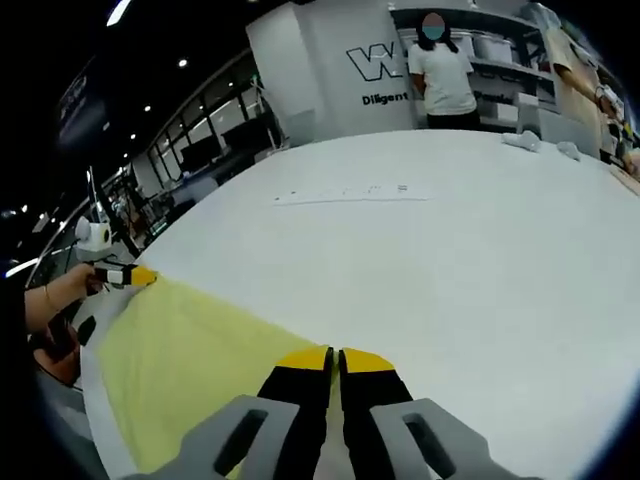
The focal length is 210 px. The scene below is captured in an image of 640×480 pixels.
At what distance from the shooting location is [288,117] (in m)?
2.004

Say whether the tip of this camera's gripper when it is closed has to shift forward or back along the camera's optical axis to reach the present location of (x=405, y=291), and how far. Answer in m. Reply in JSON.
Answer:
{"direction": "forward", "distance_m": 0.028}

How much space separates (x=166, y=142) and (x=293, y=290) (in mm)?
6040

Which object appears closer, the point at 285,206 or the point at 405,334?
the point at 405,334

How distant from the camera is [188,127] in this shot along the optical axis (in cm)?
327.5

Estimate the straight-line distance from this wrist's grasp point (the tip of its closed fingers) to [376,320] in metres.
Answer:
0.026

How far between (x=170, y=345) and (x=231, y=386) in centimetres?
10.3

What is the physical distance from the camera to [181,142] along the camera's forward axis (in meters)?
3.547

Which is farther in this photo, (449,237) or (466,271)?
(449,237)

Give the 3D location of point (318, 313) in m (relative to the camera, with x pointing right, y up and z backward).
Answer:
(-0.010, -0.050, -0.161)

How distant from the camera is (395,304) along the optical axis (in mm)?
149

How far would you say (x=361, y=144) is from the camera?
620mm

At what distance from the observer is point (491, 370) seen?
0.280ft

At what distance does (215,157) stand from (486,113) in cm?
324.3

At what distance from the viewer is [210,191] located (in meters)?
1.888

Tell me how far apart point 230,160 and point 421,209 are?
227.7 cm

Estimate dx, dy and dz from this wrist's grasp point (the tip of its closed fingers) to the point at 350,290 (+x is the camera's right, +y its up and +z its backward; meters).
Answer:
(0.004, 0.022, -0.044)

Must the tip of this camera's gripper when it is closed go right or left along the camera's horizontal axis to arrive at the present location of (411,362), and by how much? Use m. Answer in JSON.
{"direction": "right", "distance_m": 0.038}

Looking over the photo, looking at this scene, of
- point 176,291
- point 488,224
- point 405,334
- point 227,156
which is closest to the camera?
point 405,334

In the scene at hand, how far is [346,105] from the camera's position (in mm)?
2029

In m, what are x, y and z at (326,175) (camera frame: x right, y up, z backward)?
(-0.011, 0.158, -0.431)

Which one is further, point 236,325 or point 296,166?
point 296,166

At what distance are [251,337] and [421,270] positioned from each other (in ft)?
0.492

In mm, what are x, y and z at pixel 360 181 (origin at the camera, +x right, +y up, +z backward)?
(50, 120, -354)

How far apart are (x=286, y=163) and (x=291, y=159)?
0.047 meters

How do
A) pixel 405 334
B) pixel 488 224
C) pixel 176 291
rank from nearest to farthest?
pixel 405 334
pixel 488 224
pixel 176 291

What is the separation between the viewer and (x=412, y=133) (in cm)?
63.9
